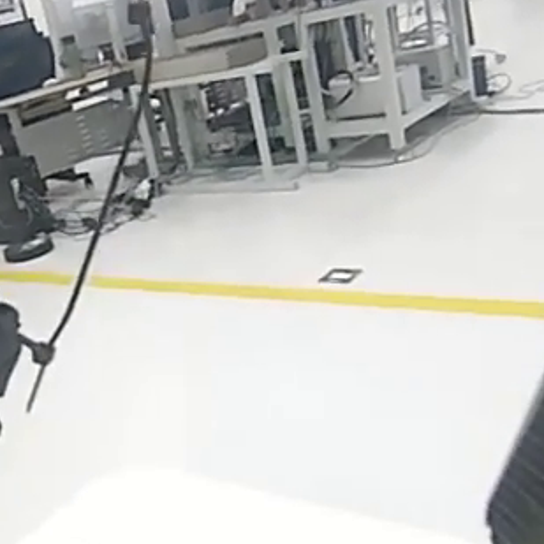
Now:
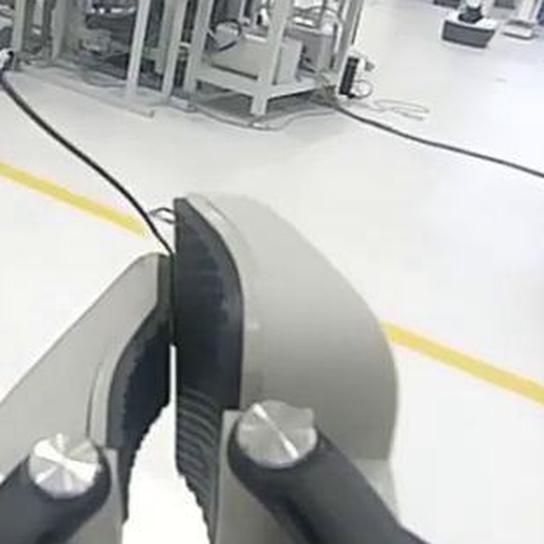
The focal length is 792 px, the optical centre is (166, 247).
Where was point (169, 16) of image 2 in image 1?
[281, 92]
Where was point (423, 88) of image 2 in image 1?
out of view
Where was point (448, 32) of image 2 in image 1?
out of view
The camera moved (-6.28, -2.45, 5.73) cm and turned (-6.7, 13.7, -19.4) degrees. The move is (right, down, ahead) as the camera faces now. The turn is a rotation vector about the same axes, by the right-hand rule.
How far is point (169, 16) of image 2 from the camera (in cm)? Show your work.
Same point in image 1: (281, 92)
Lens distortion: small
Corrected for the turn = (281, 92) rotated by (6.7, -13.7, 19.4) degrees = (156, 14)
Parallax in x = 156 - 169 = -13 px
Pixels from centre = 156 - 166 = -10 px
Depth = (focal length * move right - pixels from centre * move ahead) / parallax = (792 * (-6.28) - (-10) * 5.73) / (-13) = (-4973.76 - (-57.3)) / (-13) = -4916.46 / (-13) = 378.2 cm
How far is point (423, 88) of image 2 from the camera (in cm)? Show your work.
Same point in image 1: out of view, so can't triangulate
Depth by eye ~ 506.6 cm
